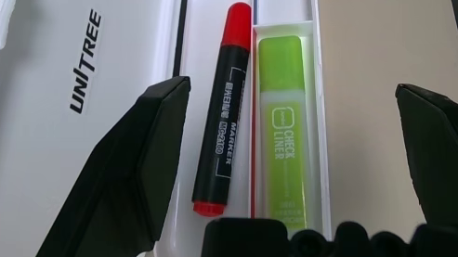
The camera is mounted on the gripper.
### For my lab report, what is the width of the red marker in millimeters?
18 millimeters

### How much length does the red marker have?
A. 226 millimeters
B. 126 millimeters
B.

